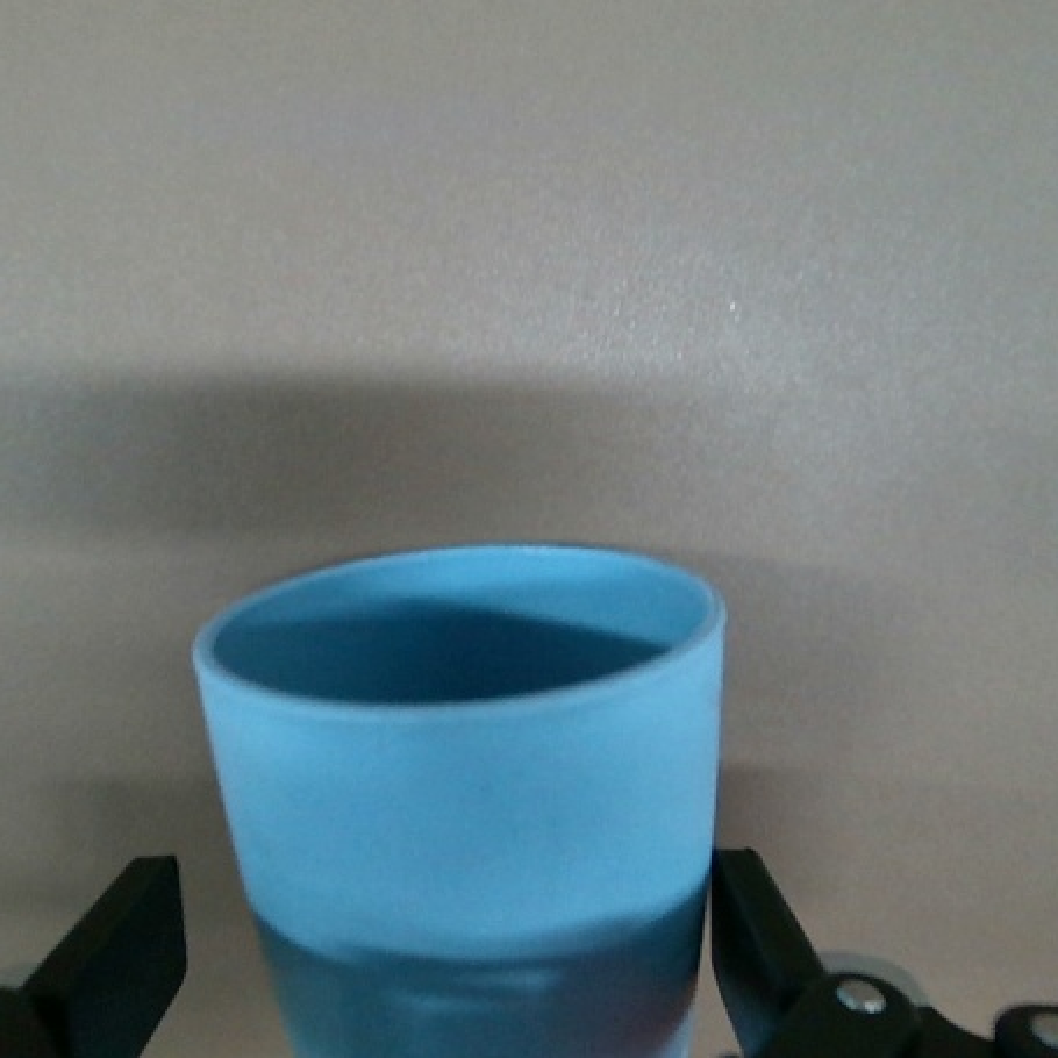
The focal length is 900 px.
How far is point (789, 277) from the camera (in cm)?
15.8
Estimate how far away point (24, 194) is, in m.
0.16
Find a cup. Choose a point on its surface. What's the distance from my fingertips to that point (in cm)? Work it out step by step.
Where the fingertips would meet: at (448, 870), depth ≈ 16.4 cm
Cup: at (463, 735), depth ≈ 10.8 cm
Forward = object depth - fingertip depth = 10.8 - 16.4 = -5.6 cm
Right of the fingertips ≈ 0.6 cm
Down from the fingertips ≈ -3.7 cm
Straight-line distance = √(forward² + right² + down²) = √((-5.6)² + 0.6² + (-3.7)²) = 6.7 cm
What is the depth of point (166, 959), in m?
0.14
